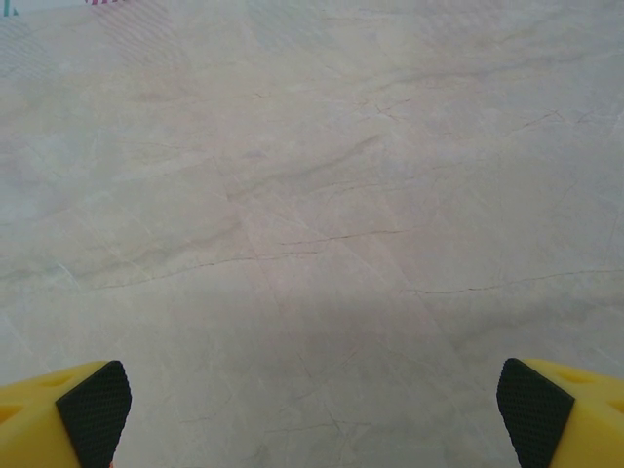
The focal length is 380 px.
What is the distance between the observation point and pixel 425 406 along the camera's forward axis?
0.462 ft

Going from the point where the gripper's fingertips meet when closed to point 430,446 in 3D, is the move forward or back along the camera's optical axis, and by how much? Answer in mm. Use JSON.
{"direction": "forward", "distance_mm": 40}

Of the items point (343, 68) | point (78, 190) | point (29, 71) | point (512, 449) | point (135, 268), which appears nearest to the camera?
point (512, 449)

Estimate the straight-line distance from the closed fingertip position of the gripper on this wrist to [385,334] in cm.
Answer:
7.3

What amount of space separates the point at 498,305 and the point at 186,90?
0.26 metres

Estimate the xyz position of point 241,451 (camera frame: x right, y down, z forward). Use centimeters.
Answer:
(-2.5, 8.0, 14.1)

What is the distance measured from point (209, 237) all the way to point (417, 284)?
0.11m

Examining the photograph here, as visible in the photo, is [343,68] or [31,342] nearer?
[31,342]

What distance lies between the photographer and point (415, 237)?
0.602 ft

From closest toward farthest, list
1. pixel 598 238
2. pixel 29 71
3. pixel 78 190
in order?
1. pixel 598 238
2. pixel 78 190
3. pixel 29 71

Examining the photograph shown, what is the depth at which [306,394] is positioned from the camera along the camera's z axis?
5.89 inches

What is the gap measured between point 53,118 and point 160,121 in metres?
0.10

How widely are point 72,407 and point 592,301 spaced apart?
0.589ft

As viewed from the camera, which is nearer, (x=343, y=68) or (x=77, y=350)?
(x=77, y=350)

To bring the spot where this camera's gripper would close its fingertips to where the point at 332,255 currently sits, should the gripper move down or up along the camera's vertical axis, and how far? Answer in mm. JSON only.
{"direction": "up", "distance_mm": 25}

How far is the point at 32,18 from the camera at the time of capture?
418 mm

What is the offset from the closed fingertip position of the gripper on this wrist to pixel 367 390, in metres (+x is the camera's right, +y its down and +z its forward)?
(0.021, 0.025, 0.054)

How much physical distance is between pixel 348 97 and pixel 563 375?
213mm

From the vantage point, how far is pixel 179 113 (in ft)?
0.89

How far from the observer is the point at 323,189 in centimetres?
21.0

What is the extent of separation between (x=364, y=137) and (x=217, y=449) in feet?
0.58

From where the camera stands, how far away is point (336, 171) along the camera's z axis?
21.6 centimetres

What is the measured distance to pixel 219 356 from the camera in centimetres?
16.4

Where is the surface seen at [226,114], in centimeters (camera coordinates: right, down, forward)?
(-5.5, -8.3, 26.3)

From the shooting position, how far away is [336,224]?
19.5 cm

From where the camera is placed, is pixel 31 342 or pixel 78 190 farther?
pixel 78 190

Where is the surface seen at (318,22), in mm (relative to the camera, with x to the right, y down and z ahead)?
(9, -177, 317)
